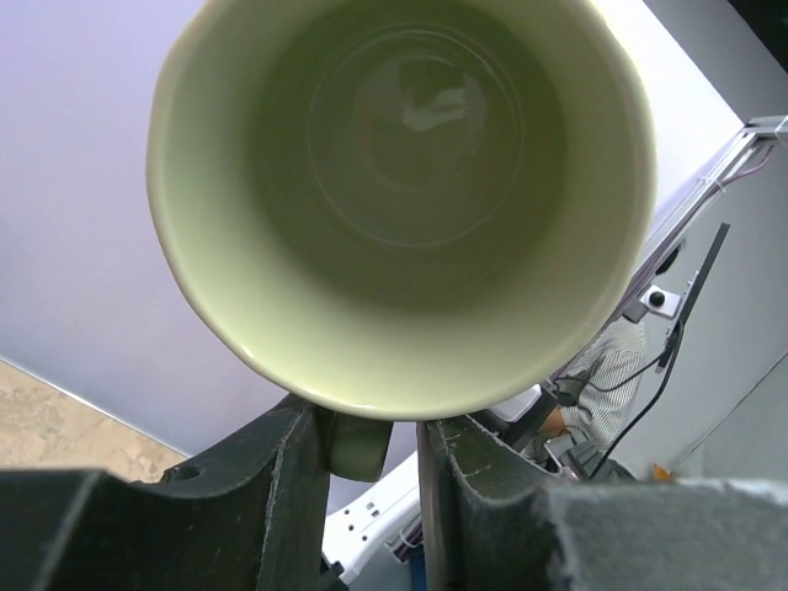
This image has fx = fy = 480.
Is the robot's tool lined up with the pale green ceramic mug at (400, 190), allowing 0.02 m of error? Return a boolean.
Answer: False
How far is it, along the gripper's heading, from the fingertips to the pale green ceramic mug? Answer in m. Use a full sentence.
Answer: Depth-wise, along the approach, the pale green ceramic mug lies in front of the fingers by 0.045 m.
